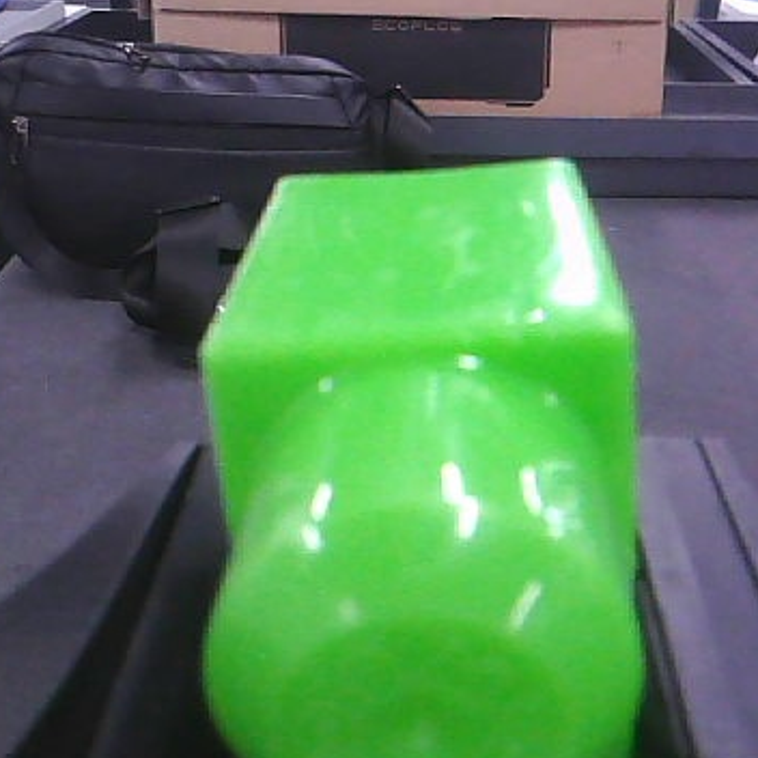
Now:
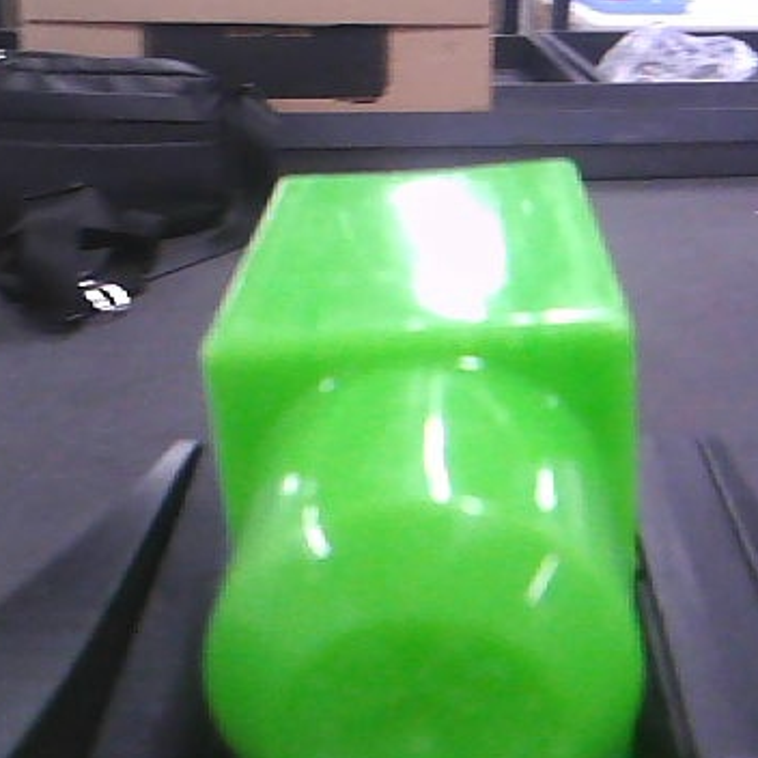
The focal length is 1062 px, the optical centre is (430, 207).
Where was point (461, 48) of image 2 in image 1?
[633, 46]
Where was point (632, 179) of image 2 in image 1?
out of view
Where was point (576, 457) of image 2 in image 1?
moved
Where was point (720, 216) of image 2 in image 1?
out of view
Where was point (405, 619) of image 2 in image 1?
moved
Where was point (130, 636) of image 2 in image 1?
on the gripper
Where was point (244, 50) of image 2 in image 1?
[390, 45]
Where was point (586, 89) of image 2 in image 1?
[756, 91]
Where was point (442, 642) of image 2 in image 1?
moved
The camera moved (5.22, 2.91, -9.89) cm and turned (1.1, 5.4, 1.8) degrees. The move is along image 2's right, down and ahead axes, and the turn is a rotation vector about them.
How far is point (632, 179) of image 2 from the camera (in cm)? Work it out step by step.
Match in image 1: out of view, so can't triangulate
Estimated depth ~ 110.2 cm
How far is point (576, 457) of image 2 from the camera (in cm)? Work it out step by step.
Match in image 1: it moved, so can't triangulate
Estimated depth ~ 8.9 cm
